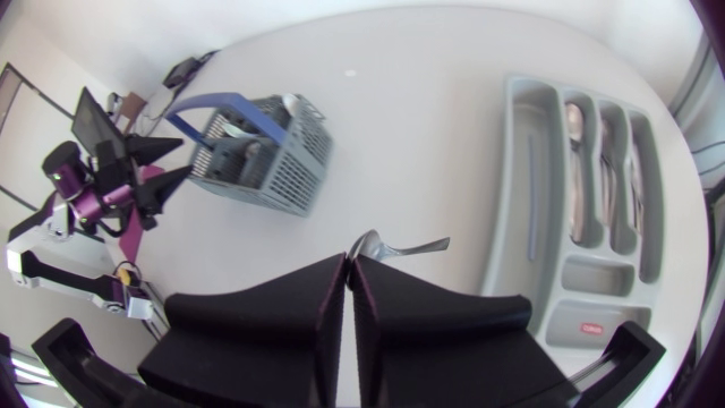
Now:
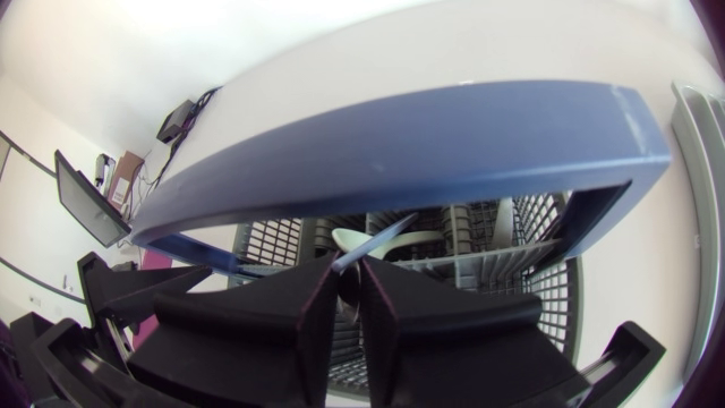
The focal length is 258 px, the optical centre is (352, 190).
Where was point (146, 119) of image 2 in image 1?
[155, 67]
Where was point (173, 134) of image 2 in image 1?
[177, 82]
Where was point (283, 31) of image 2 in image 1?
[268, 17]
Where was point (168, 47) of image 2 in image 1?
[182, 15]
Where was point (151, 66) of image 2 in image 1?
[166, 26]
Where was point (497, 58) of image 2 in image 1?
[381, 56]
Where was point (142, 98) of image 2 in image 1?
[154, 49]
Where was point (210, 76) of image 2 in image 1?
[211, 41]
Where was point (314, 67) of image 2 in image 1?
[280, 49]
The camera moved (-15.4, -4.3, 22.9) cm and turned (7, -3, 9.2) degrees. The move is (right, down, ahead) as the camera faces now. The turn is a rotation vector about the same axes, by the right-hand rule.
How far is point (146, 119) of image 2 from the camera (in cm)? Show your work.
Same point in image 1: (155, 67)
Lens distortion: too large to triangulate
Depth ~ 99.9 cm
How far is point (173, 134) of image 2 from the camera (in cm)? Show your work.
Same point in image 1: (177, 82)
Lens distortion: too large to triangulate
Depth ~ 78.9 cm
